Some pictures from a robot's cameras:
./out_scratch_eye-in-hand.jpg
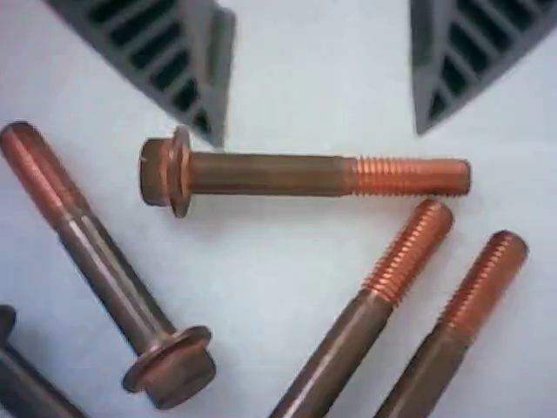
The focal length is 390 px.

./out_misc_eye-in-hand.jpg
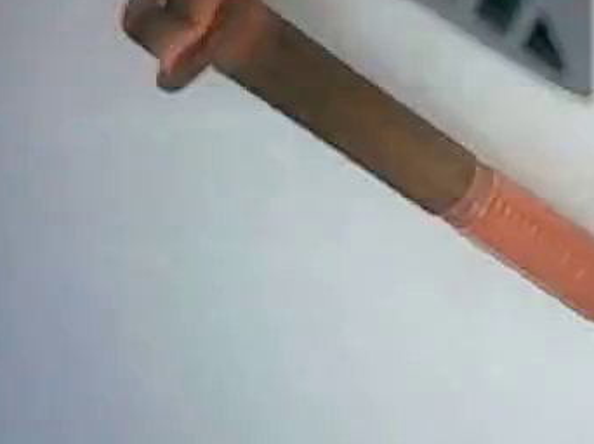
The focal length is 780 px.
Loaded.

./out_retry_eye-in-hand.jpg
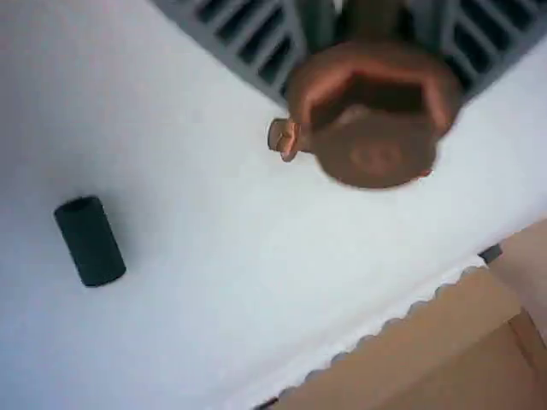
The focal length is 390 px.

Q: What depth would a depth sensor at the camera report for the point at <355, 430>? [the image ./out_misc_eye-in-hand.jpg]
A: 18.2 centimetres
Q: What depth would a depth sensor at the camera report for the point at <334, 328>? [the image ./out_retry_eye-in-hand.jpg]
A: 31.3 centimetres
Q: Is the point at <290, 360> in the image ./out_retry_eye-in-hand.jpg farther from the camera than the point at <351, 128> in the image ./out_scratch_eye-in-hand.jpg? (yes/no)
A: yes
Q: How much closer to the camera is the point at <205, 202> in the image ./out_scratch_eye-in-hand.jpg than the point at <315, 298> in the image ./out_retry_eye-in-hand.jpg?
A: 13.9 centimetres
